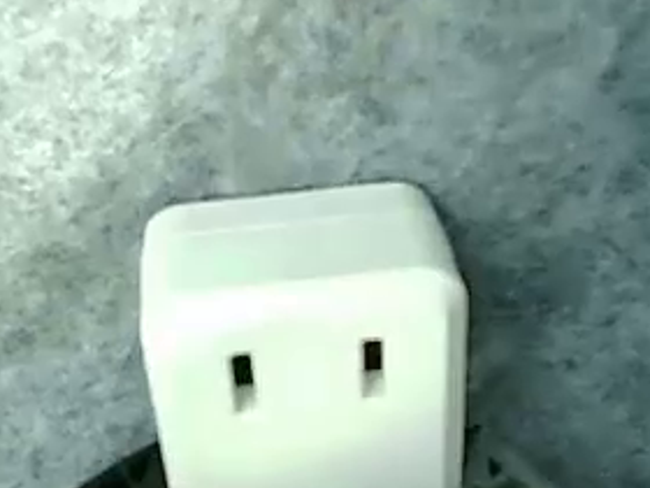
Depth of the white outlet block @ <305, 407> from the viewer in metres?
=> 0.098 m
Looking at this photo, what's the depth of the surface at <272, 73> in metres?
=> 0.099 m
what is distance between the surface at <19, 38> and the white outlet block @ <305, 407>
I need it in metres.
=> 0.043 m
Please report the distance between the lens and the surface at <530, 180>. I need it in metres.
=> 0.106 m
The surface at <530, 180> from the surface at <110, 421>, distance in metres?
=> 0.052 m
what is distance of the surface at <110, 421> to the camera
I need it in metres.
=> 0.114 m
